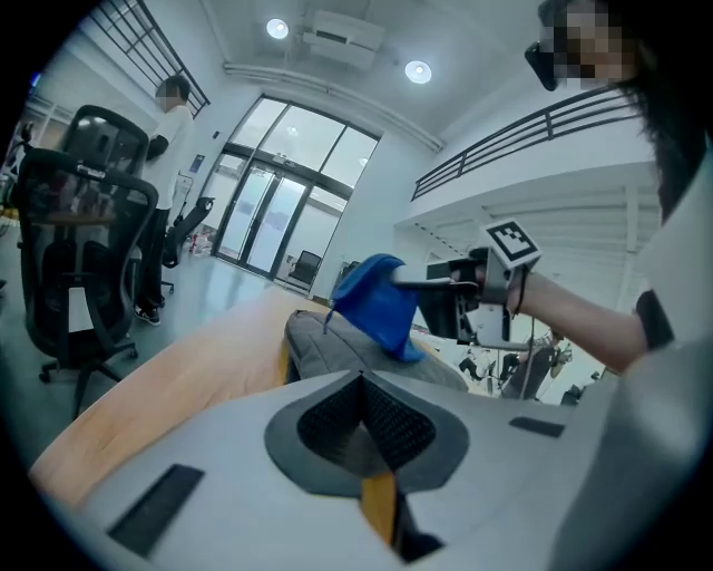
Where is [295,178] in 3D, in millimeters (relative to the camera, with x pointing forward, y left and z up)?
(3523, 1506, 2596)

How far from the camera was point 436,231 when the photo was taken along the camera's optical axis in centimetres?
375.5

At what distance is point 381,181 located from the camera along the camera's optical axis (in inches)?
144.36

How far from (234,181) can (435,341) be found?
22.688 feet

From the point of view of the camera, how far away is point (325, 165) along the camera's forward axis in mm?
3584

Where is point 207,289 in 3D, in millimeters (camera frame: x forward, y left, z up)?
(1872, 2076, -38)

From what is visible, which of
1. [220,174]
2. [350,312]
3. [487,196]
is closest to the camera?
[350,312]

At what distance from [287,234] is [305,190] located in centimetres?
116.1

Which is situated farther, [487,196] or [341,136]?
[341,136]

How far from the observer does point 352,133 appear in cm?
355.2

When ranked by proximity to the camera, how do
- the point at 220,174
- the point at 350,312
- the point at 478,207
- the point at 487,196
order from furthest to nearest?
the point at 220,174
the point at 478,207
the point at 487,196
the point at 350,312

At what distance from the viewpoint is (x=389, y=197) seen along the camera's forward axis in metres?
3.752

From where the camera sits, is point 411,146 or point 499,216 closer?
point 499,216

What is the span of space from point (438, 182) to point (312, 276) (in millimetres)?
3325

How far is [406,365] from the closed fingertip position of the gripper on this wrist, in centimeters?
15.8

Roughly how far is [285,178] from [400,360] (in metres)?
4.584

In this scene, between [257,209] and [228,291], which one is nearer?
[228,291]

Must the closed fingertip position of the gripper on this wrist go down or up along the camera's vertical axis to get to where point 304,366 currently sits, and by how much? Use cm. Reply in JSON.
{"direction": "down", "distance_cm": 7.8}

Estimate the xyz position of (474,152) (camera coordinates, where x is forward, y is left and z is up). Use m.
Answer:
(2.045, -1.940, 2.258)

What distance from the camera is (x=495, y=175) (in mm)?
1438

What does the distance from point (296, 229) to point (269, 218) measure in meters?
0.727

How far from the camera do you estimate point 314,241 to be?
3.846m

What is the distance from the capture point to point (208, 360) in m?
0.230

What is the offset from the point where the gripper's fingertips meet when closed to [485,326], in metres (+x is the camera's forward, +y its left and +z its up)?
(0.050, -0.134, 0.009)

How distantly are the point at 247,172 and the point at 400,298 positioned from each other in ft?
16.239

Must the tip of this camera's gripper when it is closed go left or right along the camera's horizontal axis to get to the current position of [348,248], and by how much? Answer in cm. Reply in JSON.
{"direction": "left", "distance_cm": 23.9}

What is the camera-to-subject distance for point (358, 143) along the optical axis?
3.623 metres
